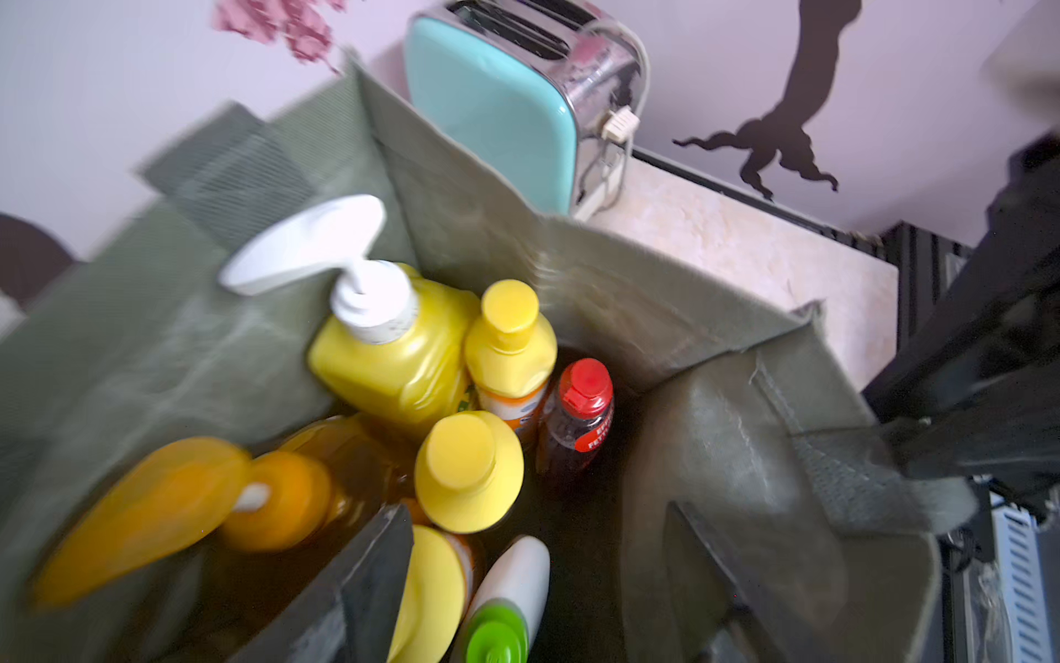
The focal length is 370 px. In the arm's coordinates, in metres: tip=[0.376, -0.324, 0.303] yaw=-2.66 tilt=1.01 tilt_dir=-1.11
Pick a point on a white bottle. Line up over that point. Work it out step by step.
White bottle: pixel (498, 629)
Spot straight below the gripper: (526, 542)
Error right in the image: about -0.013 m
Error up in the image: about -0.031 m
Image right, in the arm's axes = (cos(yaw), sin(yaw)) = (cos(-2.66), sin(-2.66)) = (-0.886, -0.463)
Image up, in the arm's axes = (-sin(yaw), cos(yaw)) = (0.463, -0.886)
Move = error right * image right + error up * image up = -0.013 * (-0.886, -0.463) + (-0.031) * (0.463, -0.886) = (-0.003, 0.033) m
New position = tip + move = (0.376, -0.324) + (-0.003, 0.033) = (0.373, -0.291) m
Distance to move = sqrt((-0.003)^2 + 0.033^2) = 0.033 m
Lined up to begin with (within 0.02 m)? 0.033 >= 0.02, so no
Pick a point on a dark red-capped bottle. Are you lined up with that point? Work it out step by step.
Dark red-capped bottle: pixel (579, 406)
Spot straight below the gripper: (526, 542)
Error right in the image: about 0.028 m
Error up in the image: about 0.061 m
Image right, in the arm's axes = (cos(yaw), sin(yaw)) = (cos(-2.66), sin(-2.66)) = (-0.886, -0.463)
Image up, in the arm's axes = (-sin(yaw), cos(yaw)) = (0.463, -0.886)
Move = error right * image right + error up * image up = 0.028 * (-0.886, -0.463) + 0.061 * (0.463, -0.886) = (0.003, -0.067) m
New position = tip + move = (0.376, -0.324) + (0.003, -0.067) = (0.379, -0.391) m
Distance to move = sqrt(0.003^2 + (-0.067)^2) = 0.067 m
Lined up (within 0.02 m)? 0.067 >= 0.02, so no
